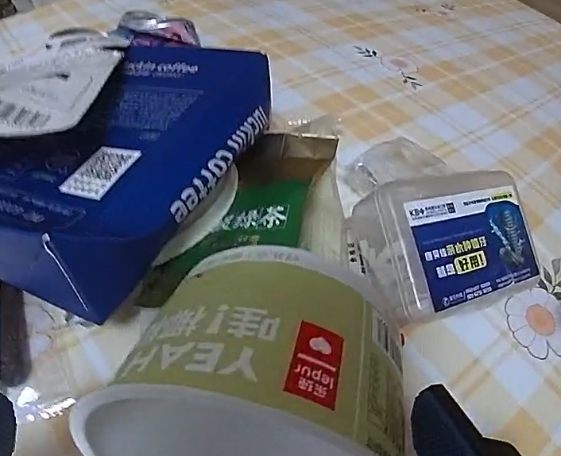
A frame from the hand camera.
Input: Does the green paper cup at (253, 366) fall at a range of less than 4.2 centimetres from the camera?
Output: no
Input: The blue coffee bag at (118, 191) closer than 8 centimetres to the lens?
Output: no
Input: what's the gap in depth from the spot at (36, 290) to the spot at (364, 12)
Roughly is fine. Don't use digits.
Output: twenty-seven centimetres
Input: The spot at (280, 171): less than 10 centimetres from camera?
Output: no
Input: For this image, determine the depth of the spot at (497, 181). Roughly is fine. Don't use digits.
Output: twenty centimetres
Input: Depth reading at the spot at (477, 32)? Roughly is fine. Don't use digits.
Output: forty-four centimetres
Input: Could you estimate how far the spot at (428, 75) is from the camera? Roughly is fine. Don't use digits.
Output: thirty-six centimetres
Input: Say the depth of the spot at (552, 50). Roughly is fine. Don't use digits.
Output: forty-five centimetres
